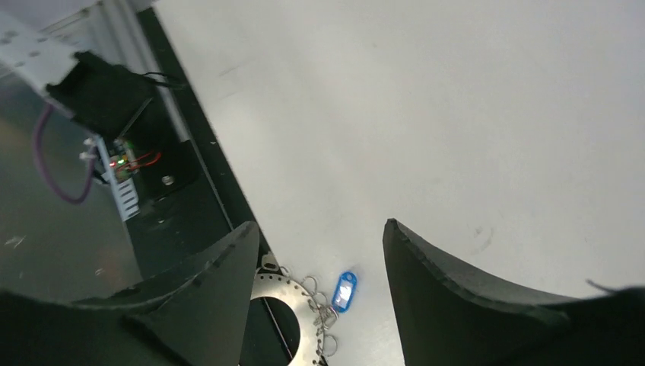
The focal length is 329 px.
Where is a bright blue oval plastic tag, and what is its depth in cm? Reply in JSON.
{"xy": [345, 291], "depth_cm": 38.7}
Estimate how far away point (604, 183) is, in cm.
39.8
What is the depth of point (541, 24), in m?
0.474
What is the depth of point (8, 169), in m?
0.493
